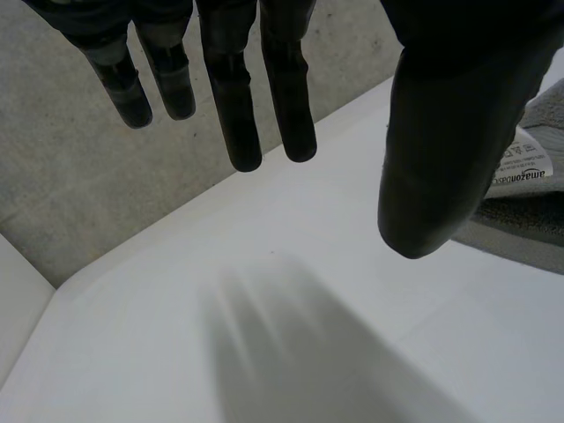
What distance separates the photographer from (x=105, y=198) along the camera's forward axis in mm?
614

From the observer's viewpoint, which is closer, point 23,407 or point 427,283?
point 427,283

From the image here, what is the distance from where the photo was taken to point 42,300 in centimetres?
54.7

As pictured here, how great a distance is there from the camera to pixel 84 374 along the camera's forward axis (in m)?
0.319

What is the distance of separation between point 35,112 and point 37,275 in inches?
10.59

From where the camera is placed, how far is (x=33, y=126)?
550 millimetres

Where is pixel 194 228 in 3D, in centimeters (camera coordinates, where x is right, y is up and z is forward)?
(-13.1, -2.1, 51.4)

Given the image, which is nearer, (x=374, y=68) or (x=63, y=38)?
(x=63, y=38)

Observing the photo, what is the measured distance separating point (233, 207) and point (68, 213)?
1.037 ft

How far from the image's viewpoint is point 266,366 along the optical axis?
0.744 ft

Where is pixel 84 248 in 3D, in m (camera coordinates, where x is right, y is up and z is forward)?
(-0.360, -0.061, 0.622)

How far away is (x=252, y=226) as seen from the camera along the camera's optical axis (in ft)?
1.384

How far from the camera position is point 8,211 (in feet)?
1.862

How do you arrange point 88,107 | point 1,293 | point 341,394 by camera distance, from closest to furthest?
point 341,394 < point 1,293 < point 88,107

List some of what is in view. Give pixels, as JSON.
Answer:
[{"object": "label", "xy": [520, 162]}]

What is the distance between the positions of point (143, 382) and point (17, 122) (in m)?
0.498

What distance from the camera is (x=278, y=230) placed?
1.244 feet

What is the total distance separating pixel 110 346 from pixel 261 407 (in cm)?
20.8
